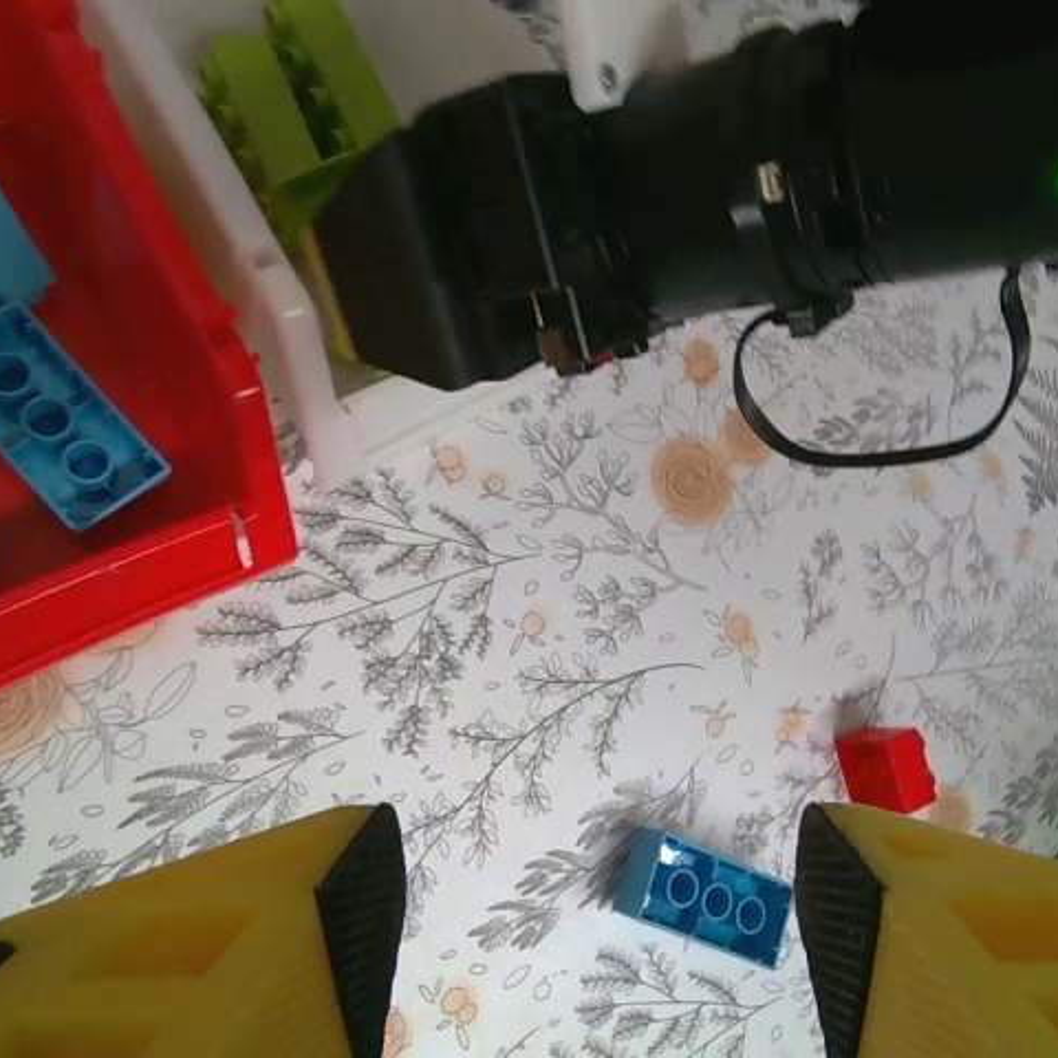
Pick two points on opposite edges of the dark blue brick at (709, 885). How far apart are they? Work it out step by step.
Real span ≈ 3.1 cm
Endpoints: (691, 936), (722, 854)
Span in pixels = √((722 − 691)² + (936 − 854)²) = 88 px
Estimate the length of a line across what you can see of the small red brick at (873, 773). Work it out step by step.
Real span ≈ 3.5 cm
Endpoints: (845, 781), (926, 759)
Span in pixels = √((926 − 845)² + (781 − 759)²) = 84 px
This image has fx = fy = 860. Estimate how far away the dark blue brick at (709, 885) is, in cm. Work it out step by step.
Depth = focal length × real span ÷ span in pixels = 860 × 3.1 ÷ 88 = 30.3 cm
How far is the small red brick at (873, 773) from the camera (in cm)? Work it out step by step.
Depth = focal length × real span ÷ span in pixels = 860 × 3.5 ÷ 84 = 35.8 cm
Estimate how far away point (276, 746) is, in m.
0.277
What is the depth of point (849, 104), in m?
0.161
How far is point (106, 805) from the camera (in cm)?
25.3
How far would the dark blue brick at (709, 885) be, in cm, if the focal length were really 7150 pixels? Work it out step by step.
Depth = focal length × real span ÷ span in pixels = 7150 × 3.1 ÷ 88 = 251.9 cm
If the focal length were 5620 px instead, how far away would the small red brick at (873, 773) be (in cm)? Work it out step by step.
Depth = focal length × real span ÷ span in pixels = 5620 × 3.5 ÷ 84 = 234.2 cm
